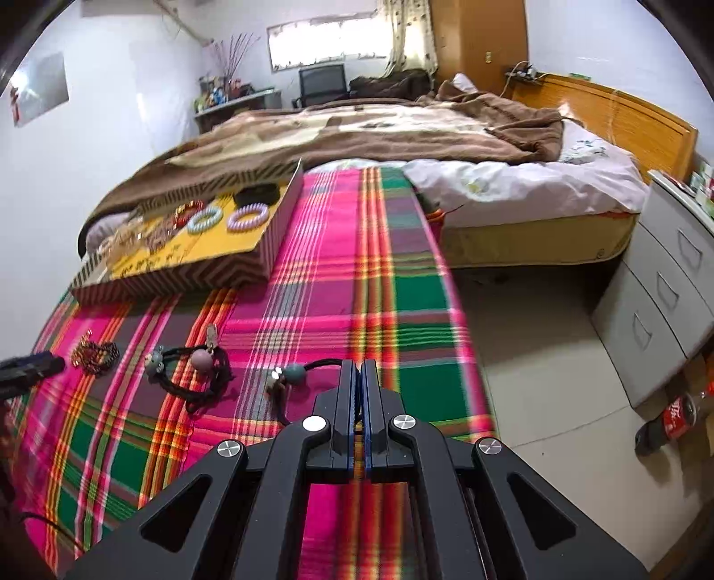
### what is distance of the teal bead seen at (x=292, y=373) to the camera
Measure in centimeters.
14.7 cm

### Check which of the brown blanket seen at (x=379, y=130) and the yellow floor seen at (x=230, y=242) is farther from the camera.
The brown blanket

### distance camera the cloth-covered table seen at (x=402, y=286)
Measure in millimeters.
203 mm

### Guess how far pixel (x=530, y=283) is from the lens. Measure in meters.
0.868 m

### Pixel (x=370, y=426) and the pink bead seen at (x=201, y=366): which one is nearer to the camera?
Pixel (x=370, y=426)

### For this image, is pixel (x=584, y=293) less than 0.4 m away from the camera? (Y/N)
N

